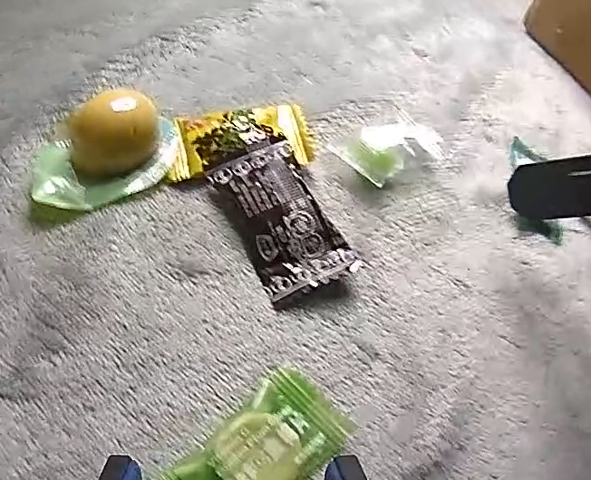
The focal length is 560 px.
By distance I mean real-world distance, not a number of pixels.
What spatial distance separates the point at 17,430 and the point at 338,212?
0.379 feet

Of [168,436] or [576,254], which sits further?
[576,254]

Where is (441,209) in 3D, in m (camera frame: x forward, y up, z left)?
(0.193, 0.012, -0.052)

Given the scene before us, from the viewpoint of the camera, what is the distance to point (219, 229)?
0.164m

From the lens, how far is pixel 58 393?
12.4cm

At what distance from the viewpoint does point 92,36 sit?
20.5 centimetres

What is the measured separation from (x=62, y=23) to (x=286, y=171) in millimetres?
123

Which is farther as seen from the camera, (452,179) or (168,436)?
(452,179)

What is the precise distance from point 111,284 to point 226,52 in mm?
115

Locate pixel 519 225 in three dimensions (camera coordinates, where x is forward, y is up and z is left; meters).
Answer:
(0.200, 0.008, -0.085)

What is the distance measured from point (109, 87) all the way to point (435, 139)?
120 millimetres

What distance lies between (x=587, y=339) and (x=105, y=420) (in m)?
0.161

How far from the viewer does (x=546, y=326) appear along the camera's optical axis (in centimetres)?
17.6

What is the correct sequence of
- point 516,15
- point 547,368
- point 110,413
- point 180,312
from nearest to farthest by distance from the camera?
point 110,413 < point 180,312 < point 547,368 < point 516,15

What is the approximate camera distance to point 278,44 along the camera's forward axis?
0.743 feet

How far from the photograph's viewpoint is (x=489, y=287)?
0.585 ft

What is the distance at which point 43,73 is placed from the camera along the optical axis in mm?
187

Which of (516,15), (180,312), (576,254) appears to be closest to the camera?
(180,312)

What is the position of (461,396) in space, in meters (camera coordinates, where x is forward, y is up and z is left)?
(0.152, -0.044, -0.049)

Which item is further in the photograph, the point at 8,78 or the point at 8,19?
the point at 8,19

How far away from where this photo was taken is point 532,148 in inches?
9.14

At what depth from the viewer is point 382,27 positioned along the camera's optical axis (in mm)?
257
